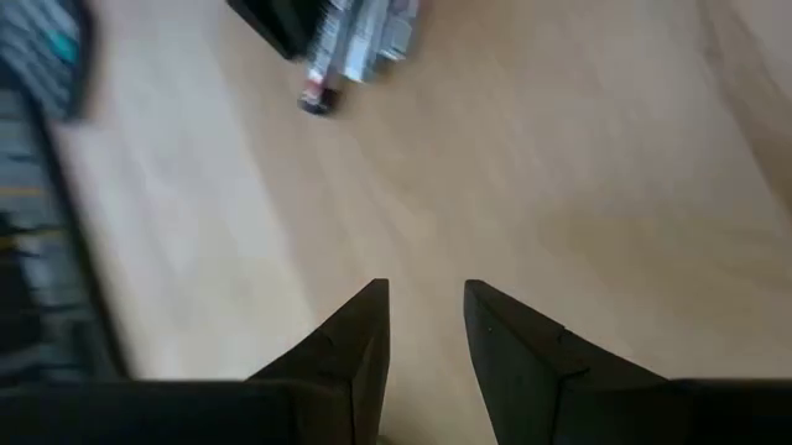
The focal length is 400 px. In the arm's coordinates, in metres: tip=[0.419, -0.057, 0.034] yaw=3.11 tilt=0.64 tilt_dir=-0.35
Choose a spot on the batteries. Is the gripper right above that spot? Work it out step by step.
Batteries: at (360, 43)
Going straight down, the gripper lands at: (495, 265)
Offset right in the image ~ -0.057 m
Offset up in the image ~ 0.083 m
Image right, in the arm's axes = (cos(yaw), sin(yaw)) = (cos(3.11), sin(3.11)) = (-1.000, 0.032)
Image up, in the arm's axes = (-sin(yaw), cos(yaw)) = (-0.032, -1.000)
Move = offset right * image right + offset up * image up = -0.057 * (-1.000, 0.032) + 0.083 * (-0.032, -1.000) = (0.054, -0.085) m
Target = tip + move = (0.419, -0.057) + (0.054, -0.085) = (0.473, -0.142) m
Length of the move = sqrt(0.054**2 + (-0.085)**2) = 0.101 m
Lined up (within 0.02 m)? 0.101 >= 0.02, so no
